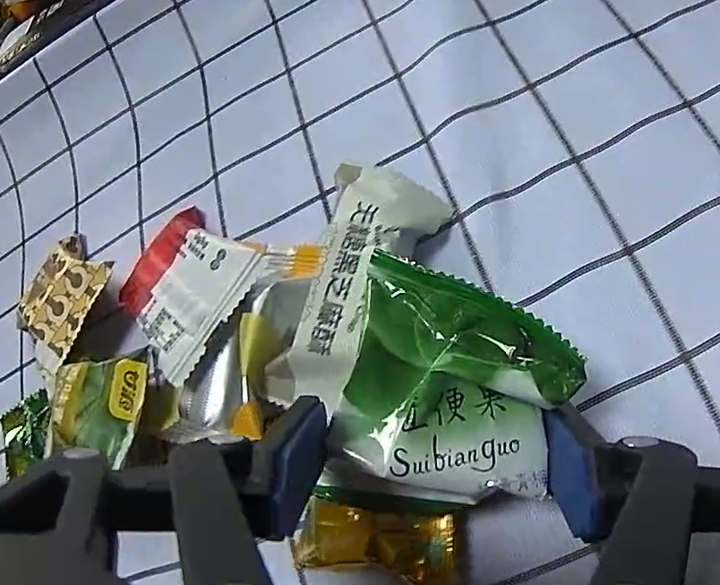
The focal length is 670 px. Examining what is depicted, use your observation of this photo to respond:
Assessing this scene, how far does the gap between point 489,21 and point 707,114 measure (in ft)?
0.29

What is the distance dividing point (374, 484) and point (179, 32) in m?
0.25

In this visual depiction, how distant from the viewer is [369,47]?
0.26 meters

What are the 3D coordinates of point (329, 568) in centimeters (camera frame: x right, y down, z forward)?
(-1.0, 7.7, 17.7)

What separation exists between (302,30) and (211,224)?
0.315 feet

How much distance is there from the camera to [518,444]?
0.13m

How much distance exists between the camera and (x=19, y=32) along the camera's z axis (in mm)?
369

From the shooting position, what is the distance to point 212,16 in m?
0.30

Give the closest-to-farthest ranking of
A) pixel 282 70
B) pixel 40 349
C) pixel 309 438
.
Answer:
pixel 309 438 → pixel 40 349 → pixel 282 70

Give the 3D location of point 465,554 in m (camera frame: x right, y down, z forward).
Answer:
(0.026, 0.069, 0.164)

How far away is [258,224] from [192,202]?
0.126 ft

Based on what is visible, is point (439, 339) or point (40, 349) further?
point (40, 349)

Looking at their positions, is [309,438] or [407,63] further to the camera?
[407,63]

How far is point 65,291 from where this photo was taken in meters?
0.24

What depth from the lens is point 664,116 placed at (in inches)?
7.35

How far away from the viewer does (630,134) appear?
19.0cm

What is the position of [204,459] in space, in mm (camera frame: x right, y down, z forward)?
(-23, 24, 94)

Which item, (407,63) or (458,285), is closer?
(458,285)

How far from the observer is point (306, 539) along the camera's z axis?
0.582 feet

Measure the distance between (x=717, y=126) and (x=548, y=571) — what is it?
0.452 feet

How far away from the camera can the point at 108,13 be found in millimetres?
298

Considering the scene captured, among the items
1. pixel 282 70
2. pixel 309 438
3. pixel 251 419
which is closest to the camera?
pixel 309 438

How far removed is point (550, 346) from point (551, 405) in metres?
0.01
